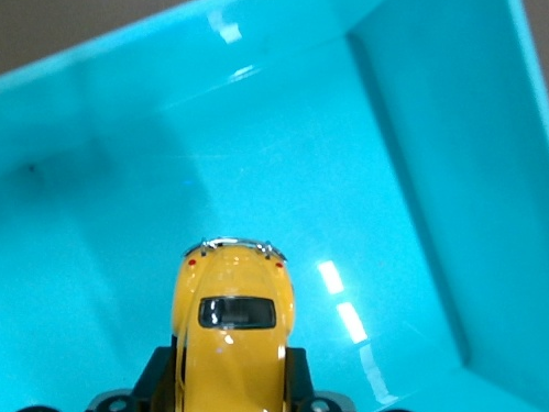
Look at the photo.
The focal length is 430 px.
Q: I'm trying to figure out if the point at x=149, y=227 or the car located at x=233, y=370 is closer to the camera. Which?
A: The car located at x=233, y=370.
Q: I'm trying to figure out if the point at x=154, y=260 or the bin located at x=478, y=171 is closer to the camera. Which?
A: The bin located at x=478, y=171.
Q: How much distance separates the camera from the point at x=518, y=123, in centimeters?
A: 16.6cm.
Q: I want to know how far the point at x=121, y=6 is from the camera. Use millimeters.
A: 217mm.
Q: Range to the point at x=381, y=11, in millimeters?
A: 209mm.
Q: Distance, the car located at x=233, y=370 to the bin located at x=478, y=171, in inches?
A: 5.6in.
